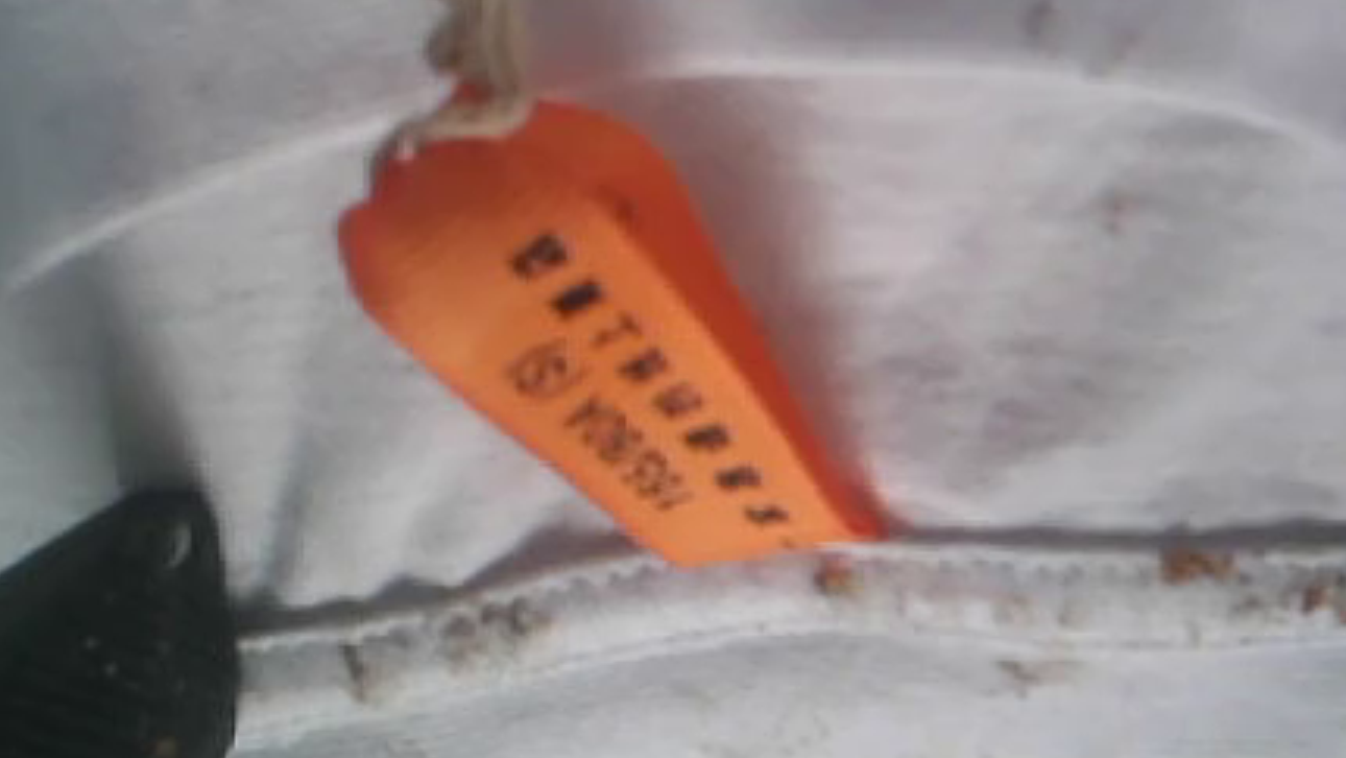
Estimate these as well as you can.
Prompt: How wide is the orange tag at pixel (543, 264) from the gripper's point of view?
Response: About 1.6 centimetres.

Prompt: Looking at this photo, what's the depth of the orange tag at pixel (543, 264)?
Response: I'd say 8.8 centimetres.

